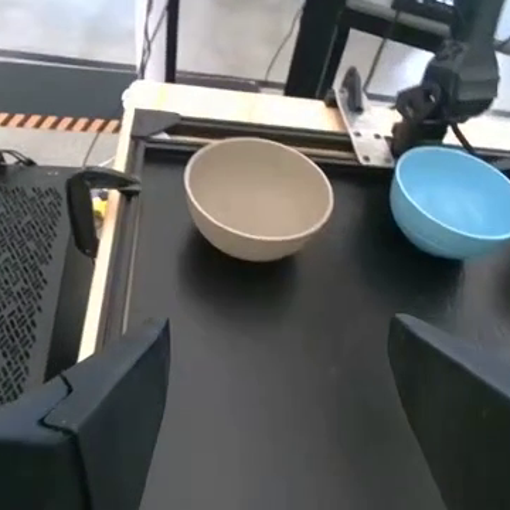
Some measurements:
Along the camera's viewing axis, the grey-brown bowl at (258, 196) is 513 millimetres out.
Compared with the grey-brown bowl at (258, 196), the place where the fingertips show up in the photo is lower.
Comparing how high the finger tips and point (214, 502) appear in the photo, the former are higher.
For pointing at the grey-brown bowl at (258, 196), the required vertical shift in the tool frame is down.
